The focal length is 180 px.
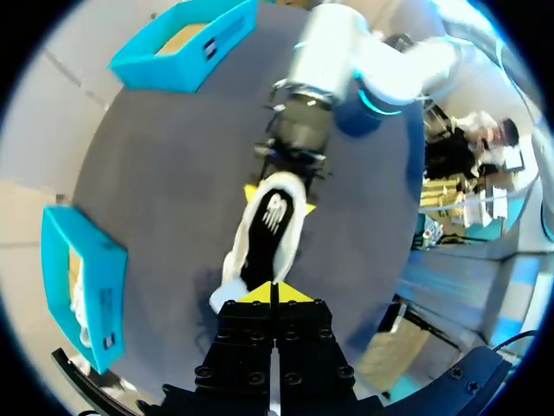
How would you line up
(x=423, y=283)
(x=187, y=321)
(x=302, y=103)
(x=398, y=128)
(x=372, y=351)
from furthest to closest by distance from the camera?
(x=372, y=351) > (x=423, y=283) > (x=398, y=128) > (x=187, y=321) > (x=302, y=103)

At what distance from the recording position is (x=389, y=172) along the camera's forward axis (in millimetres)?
373

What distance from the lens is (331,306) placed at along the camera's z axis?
1.133 feet

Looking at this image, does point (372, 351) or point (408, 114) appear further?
point (372, 351)

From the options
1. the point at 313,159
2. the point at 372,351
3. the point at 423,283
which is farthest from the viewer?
the point at 372,351

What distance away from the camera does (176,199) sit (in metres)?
0.335

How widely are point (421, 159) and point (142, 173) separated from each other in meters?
0.731

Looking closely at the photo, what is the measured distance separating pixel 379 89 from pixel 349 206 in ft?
0.781

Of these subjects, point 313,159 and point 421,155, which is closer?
point 313,159

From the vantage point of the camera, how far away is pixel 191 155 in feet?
1.124

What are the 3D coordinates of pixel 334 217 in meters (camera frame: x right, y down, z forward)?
(0.119, 0.012, 0.357)

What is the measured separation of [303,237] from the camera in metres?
0.350

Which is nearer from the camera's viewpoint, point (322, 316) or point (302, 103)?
point (322, 316)

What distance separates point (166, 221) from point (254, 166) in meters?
0.215

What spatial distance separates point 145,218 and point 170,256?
101mm

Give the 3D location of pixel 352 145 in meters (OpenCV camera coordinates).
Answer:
(0.175, -0.152, 0.370)

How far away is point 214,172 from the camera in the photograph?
34.4 centimetres

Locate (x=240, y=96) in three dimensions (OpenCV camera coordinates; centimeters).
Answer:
(-8.2, -26.7, 35.8)

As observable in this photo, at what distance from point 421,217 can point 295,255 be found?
38.85 inches

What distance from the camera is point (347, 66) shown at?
0.186 metres

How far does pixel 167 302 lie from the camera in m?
0.319

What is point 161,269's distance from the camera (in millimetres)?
323

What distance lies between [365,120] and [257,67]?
0.311 m
